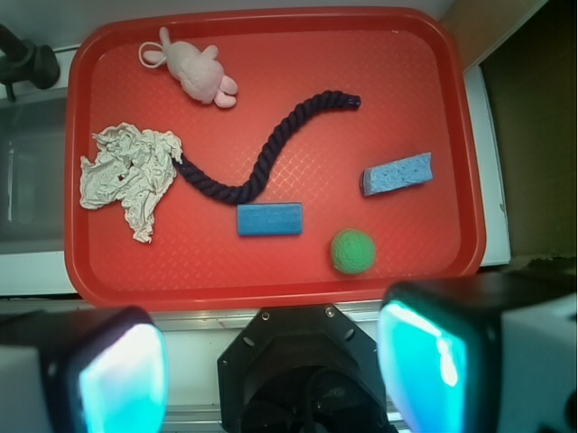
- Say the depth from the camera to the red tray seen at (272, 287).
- around 11.3 in
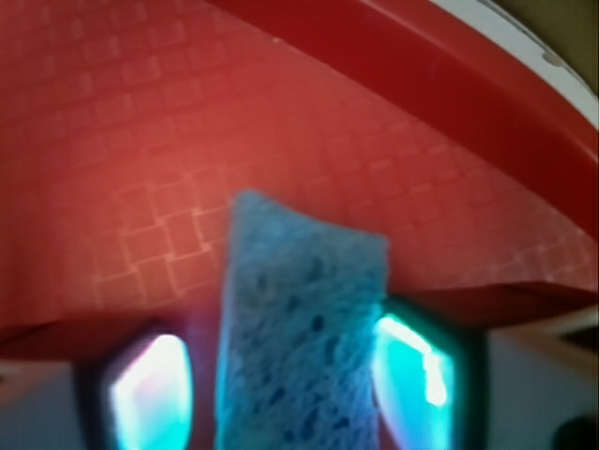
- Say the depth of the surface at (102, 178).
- around 2.7 in
